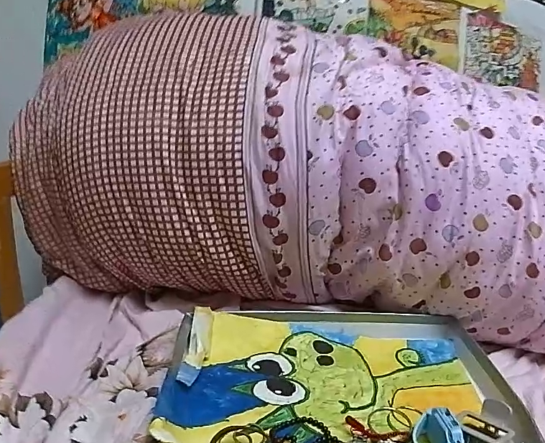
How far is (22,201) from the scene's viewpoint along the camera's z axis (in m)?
0.57

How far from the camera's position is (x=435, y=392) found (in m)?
0.44

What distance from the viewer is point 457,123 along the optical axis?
0.48m

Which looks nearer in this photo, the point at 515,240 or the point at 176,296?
the point at 515,240

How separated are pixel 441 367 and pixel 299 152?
303 mm

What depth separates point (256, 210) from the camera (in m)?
0.50

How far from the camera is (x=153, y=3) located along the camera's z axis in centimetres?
100.8

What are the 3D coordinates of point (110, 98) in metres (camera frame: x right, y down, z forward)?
(-0.193, -0.159, 0.503)

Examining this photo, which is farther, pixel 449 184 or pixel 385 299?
pixel 385 299

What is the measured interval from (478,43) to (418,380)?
1.02 meters

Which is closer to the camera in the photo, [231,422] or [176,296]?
[231,422]

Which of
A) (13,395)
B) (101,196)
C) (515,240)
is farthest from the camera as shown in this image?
(101,196)

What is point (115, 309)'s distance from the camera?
1.912ft

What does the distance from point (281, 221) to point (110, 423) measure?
0.28m

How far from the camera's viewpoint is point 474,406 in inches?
16.41

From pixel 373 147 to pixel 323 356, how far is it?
0.25 metres

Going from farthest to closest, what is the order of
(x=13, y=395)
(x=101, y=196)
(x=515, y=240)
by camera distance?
(x=101, y=196) > (x=515, y=240) > (x=13, y=395)

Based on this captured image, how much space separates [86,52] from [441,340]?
61.5cm

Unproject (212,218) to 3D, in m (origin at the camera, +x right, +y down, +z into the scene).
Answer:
(-0.069, -0.005, 0.510)

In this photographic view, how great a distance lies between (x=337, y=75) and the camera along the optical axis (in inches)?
19.50

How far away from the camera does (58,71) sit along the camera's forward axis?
22.04 inches

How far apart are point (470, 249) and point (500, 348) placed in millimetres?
176

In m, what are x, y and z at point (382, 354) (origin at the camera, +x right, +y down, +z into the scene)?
(0.132, 0.156, 0.501)
